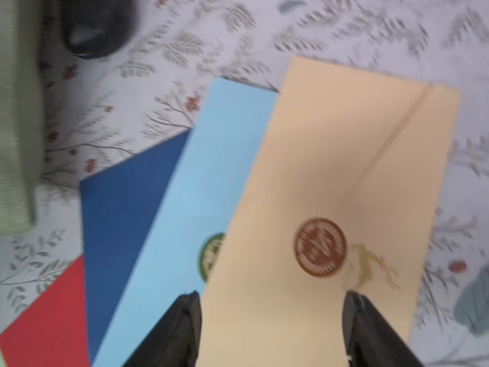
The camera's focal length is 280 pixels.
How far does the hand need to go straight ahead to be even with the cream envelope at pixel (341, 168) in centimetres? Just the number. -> 9.2
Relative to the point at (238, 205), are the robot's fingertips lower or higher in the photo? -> lower
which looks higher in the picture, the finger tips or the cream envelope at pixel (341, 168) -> the cream envelope at pixel (341, 168)
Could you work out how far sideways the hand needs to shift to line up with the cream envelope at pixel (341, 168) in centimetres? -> right by 4.3
